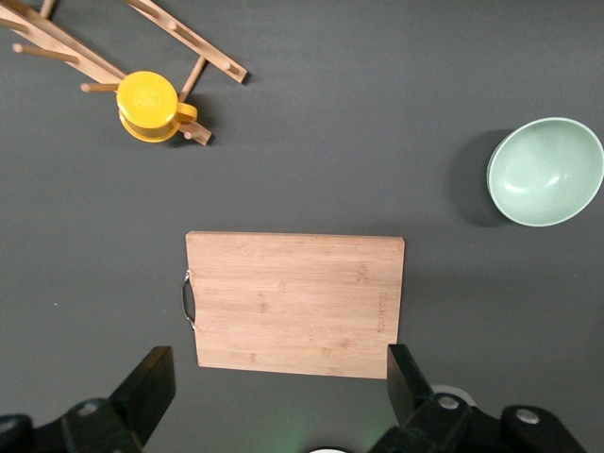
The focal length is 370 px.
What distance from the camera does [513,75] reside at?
47.1 cm

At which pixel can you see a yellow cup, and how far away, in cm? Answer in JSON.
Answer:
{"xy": [152, 108], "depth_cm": 42.5}

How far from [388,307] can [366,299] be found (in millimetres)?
35

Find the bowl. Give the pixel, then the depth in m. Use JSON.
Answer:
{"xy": [545, 171], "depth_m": 0.486}

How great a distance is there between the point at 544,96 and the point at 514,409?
0.505 metres

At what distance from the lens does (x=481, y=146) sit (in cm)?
49.8

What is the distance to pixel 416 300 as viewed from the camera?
0.565 m

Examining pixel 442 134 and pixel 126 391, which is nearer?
pixel 126 391

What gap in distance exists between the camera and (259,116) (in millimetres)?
516

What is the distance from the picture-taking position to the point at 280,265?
0.560 meters

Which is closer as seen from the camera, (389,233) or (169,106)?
(169,106)

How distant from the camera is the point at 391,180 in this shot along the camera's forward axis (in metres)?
0.522

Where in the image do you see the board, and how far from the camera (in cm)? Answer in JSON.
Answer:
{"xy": [294, 303], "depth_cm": 57.4}

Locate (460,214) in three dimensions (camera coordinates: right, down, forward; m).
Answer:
(0.223, -0.023, 0.524)

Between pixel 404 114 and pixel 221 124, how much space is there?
0.257m

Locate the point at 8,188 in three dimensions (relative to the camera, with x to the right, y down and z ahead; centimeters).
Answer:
(-47.8, -6.8, 58.4)

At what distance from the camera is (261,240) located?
553 millimetres

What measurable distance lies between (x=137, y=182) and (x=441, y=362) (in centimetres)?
55.9

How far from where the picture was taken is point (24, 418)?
10.1cm

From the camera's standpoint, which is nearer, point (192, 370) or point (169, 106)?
point (169, 106)
